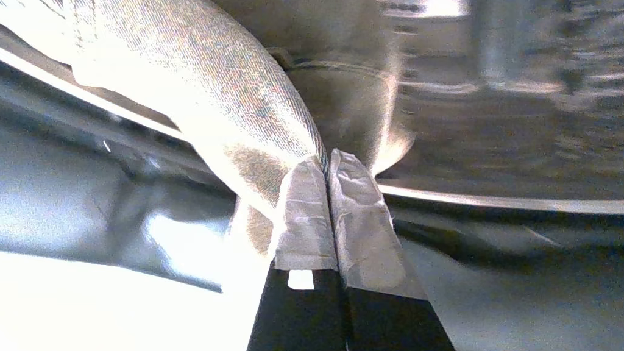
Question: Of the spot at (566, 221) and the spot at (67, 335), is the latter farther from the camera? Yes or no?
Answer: Yes.

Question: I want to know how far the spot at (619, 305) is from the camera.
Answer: 203 mm.

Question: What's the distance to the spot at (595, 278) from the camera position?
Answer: 213 mm.

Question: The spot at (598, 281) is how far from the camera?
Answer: 211 mm.

